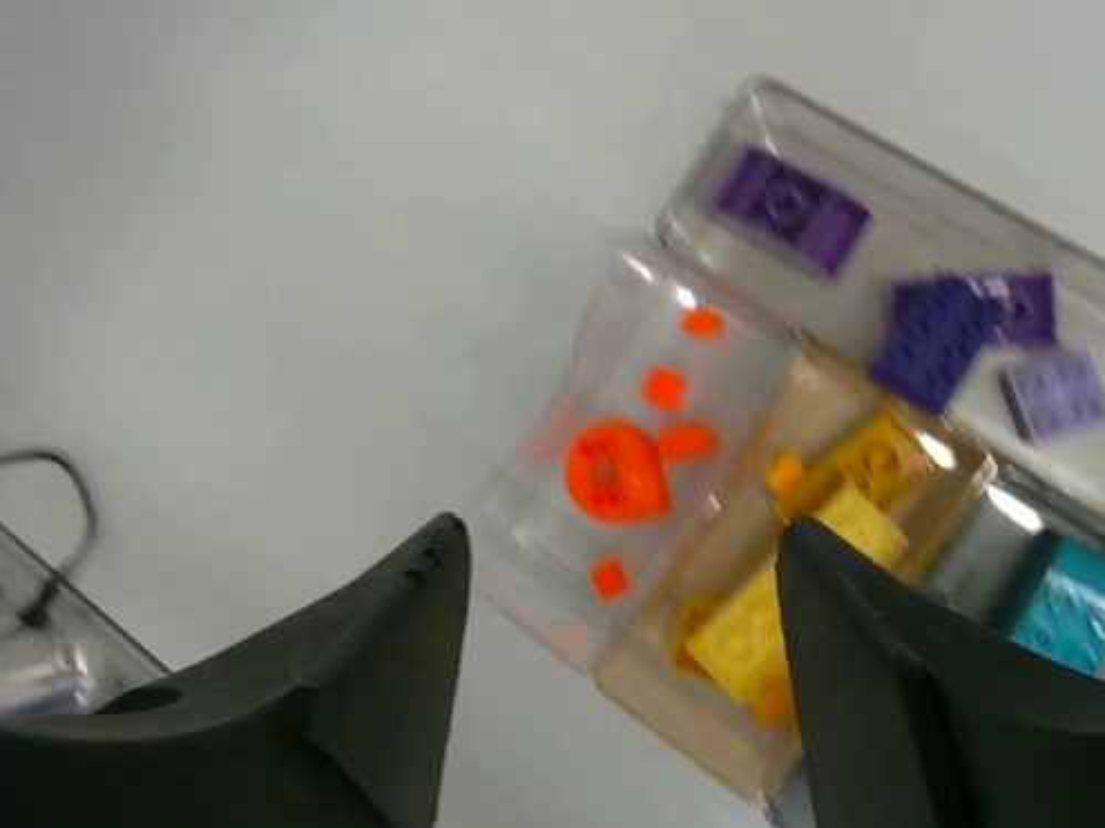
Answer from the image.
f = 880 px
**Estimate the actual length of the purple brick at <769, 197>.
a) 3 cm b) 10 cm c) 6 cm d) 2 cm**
c) 6 cm

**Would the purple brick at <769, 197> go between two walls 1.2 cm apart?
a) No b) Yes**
a) No

